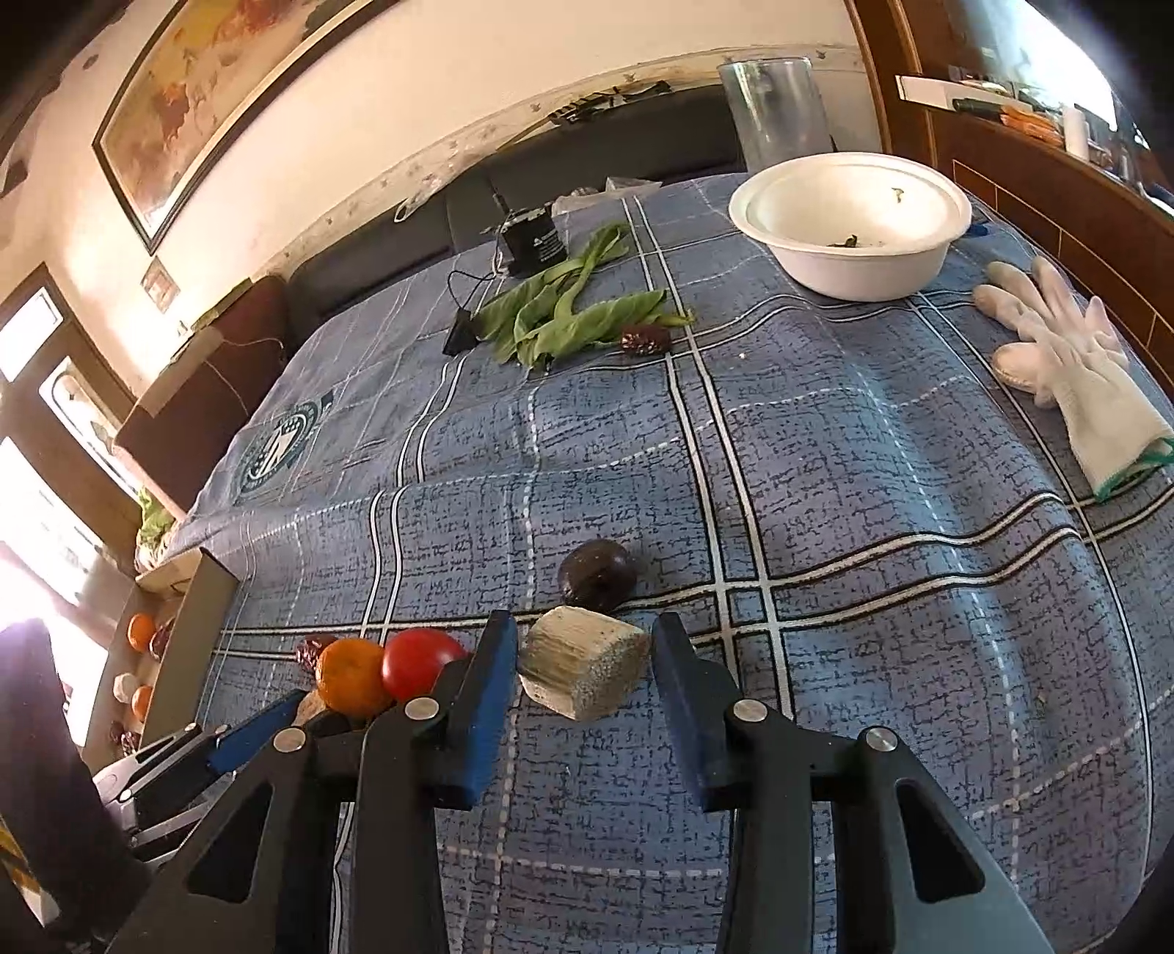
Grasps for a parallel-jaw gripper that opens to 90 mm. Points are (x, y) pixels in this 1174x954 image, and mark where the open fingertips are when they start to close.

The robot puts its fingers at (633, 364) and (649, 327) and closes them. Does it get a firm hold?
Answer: Yes

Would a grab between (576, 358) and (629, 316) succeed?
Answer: No

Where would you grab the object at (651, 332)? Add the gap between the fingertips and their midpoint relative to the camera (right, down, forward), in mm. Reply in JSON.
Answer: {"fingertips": [[626, 374], [666, 319]], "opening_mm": 52, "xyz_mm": [36, -87, 229]}

